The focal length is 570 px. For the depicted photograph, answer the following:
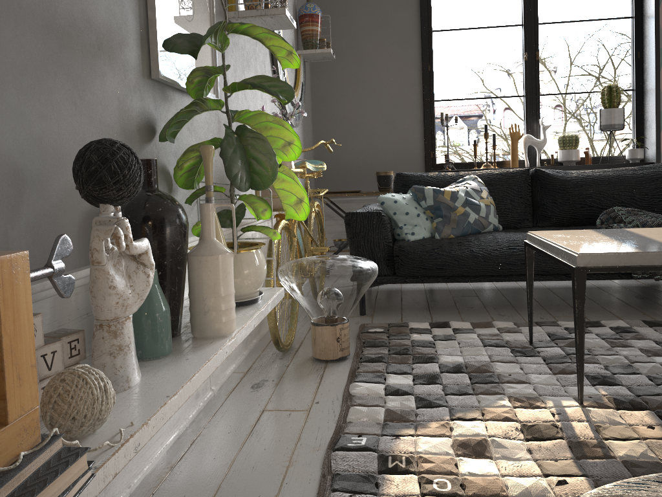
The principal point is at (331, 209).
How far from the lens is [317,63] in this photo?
189 inches

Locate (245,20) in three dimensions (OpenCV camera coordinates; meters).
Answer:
(-0.38, -0.83, 2.52)

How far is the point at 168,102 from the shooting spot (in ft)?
6.02

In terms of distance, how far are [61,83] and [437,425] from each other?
138 centimetres

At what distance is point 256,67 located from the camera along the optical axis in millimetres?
3013

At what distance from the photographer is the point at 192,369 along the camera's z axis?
1.19 metres

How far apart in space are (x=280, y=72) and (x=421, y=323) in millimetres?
1691

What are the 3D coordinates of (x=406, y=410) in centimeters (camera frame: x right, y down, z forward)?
(24, 65, 185)

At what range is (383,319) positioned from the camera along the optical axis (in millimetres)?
3087

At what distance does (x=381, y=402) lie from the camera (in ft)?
6.34

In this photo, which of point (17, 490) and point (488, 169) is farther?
point (488, 169)

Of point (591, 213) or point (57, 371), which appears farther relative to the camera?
point (591, 213)

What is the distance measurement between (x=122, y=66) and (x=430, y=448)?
1.33 meters

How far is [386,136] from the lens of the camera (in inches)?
188

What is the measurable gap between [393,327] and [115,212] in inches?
75.8

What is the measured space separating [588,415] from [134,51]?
1.72m

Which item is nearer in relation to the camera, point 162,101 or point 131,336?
point 131,336

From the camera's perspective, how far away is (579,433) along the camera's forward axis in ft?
5.34

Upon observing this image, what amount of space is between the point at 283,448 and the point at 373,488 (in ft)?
1.16

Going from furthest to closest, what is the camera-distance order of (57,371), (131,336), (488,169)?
1. (488,169)
2. (131,336)
3. (57,371)

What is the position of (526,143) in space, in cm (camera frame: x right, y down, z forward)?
(160, -54, 469)

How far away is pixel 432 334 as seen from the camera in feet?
8.92

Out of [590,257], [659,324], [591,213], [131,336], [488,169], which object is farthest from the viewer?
[488,169]
